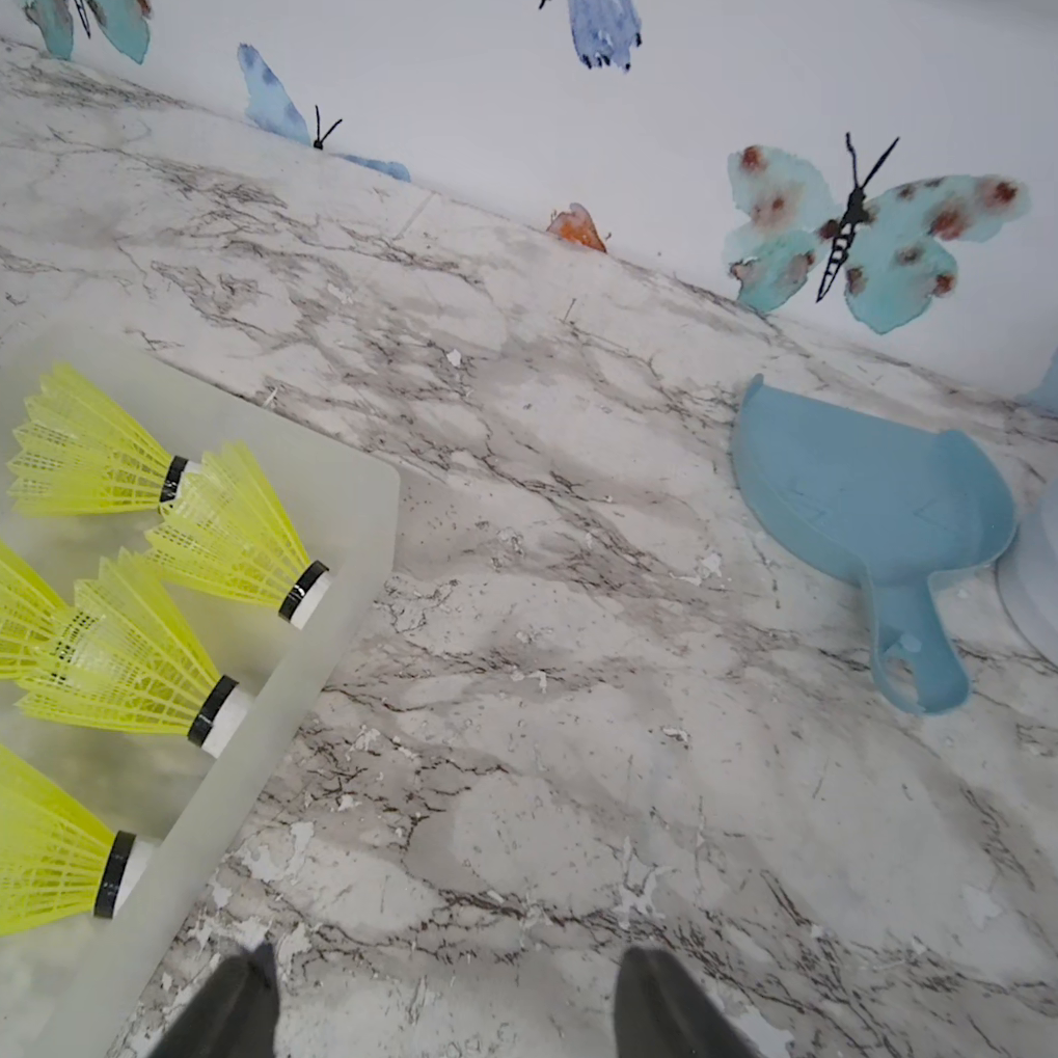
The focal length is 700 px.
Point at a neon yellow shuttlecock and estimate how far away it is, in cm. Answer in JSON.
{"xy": [3, 858], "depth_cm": 20.3}
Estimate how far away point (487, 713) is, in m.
0.289
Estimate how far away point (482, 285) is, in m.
0.435
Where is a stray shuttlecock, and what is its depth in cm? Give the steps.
Location: (93, 464)
Opposite edges: (45, 514), (128, 414)
Size in pixels = sqrt((128 - 45)**2 + (514 - 414)**2) = 130 px
Real size ~ 5.0 cm
Distance = focal length * real size / size in pixels = 700 * 5.0 / 130 = 26.9 cm
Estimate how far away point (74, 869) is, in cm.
20.7
